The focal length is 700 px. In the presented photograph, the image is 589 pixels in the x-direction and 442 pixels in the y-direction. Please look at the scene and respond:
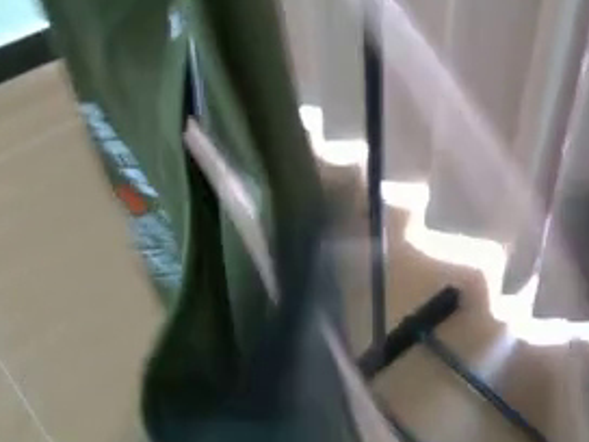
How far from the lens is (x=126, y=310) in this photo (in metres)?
1.341

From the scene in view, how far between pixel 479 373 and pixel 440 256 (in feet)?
0.813

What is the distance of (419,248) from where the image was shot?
1.336 m

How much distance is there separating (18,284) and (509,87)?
97.7 cm

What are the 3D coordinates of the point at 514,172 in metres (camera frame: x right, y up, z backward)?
(0.340, 0.075, -1.060)

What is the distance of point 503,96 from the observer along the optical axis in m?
0.978

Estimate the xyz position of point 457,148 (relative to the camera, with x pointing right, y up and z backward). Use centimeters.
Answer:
(26.5, 11.6, -112.1)

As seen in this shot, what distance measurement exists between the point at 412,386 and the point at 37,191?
0.890 m

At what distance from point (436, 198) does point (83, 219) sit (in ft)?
2.342

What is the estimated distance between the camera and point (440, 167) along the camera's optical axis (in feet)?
3.856

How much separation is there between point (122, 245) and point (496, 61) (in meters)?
0.834

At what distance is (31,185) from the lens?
1.587m

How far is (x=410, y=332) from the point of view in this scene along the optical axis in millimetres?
1223

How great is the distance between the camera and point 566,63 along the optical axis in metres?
0.867

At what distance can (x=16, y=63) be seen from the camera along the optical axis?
6.214ft

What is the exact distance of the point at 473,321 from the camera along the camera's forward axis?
1.216m

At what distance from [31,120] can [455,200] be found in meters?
1.020

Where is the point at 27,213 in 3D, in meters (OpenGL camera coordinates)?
(-0.527, 0.014, -1.536)
